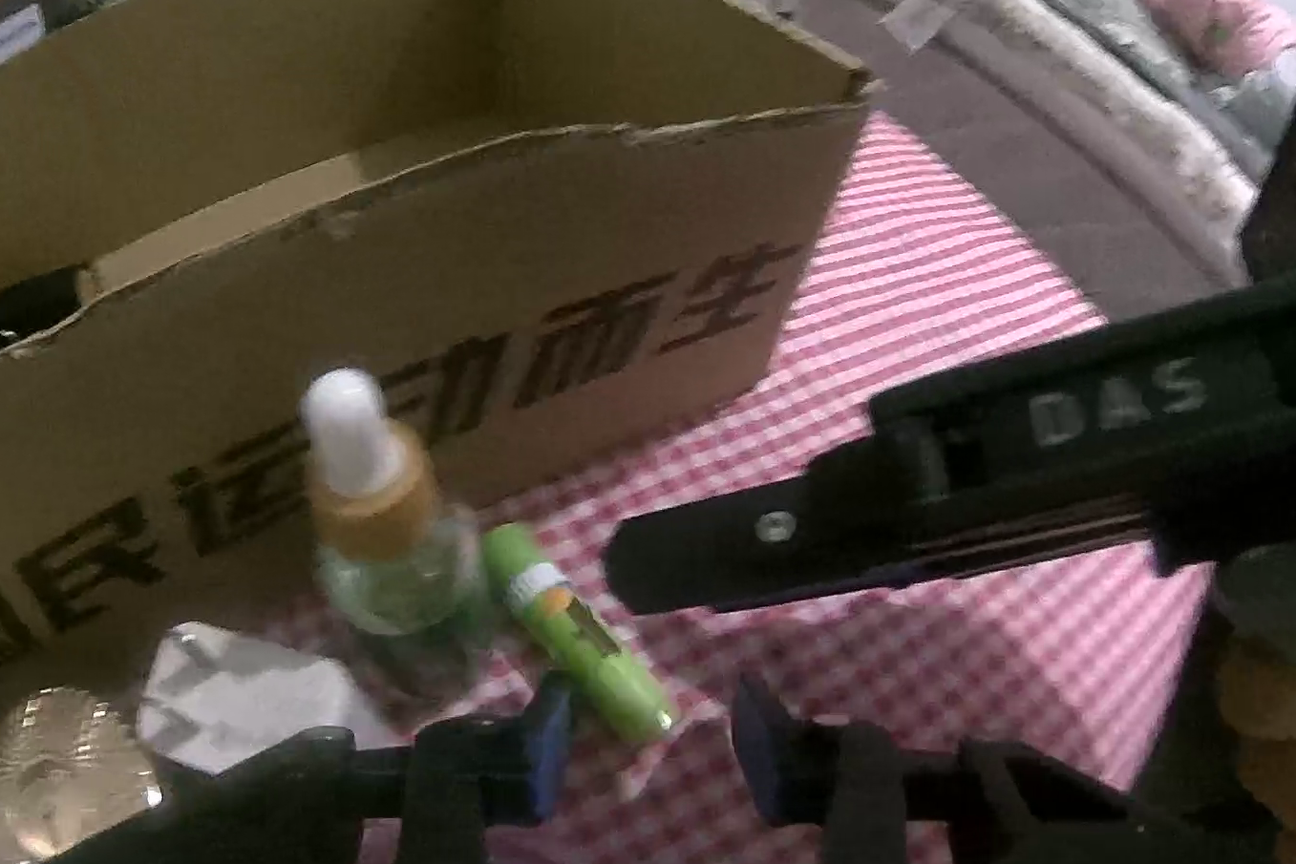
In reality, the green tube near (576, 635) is 15 mm wide.
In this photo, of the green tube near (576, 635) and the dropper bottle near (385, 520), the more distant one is the green tube.
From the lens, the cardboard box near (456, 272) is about 117 mm away.
